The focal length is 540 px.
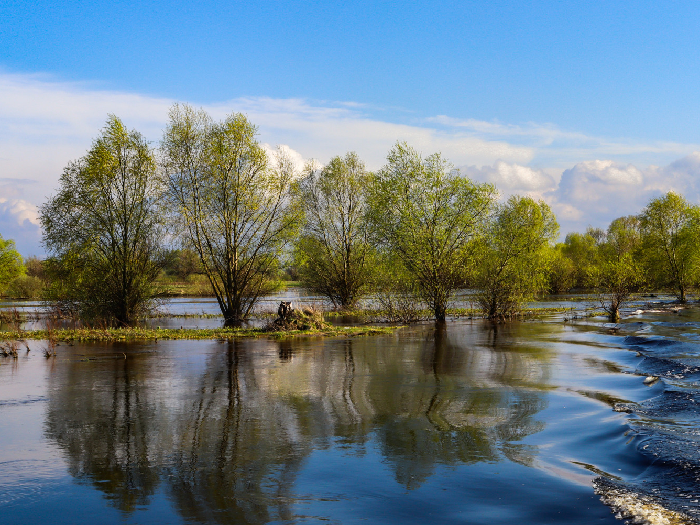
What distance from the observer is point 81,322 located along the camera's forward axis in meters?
31.9

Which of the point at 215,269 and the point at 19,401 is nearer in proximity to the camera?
the point at 19,401

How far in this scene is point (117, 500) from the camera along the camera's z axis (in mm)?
6718

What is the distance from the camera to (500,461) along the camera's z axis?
25.7ft

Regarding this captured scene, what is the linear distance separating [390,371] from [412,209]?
16.1 m

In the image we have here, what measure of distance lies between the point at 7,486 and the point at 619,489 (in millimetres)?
7943

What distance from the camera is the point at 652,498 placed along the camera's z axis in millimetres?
6603

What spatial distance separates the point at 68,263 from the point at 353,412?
85.5ft

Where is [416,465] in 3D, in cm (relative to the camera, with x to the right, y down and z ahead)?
(97, 293, 780)

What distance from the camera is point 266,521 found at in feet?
19.9

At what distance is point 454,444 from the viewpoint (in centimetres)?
869

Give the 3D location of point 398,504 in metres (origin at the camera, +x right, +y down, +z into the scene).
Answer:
(0.59, 2.89, 6.46)

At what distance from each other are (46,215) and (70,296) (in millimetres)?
4764

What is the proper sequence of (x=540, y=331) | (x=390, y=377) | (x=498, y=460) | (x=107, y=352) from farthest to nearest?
(x=540, y=331) > (x=107, y=352) > (x=390, y=377) > (x=498, y=460)

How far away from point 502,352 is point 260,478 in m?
14.6

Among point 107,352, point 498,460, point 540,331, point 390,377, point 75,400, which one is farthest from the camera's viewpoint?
point 540,331

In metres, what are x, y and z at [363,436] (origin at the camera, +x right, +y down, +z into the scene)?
(0.25, 2.98, 9.29)

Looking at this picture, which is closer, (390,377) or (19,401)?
(19,401)

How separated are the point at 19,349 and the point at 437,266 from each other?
67.5ft

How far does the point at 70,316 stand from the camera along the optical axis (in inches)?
1283

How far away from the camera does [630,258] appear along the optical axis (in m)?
34.7

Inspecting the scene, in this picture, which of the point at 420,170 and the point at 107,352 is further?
the point at 420,170

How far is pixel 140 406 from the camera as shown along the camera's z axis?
11.6m
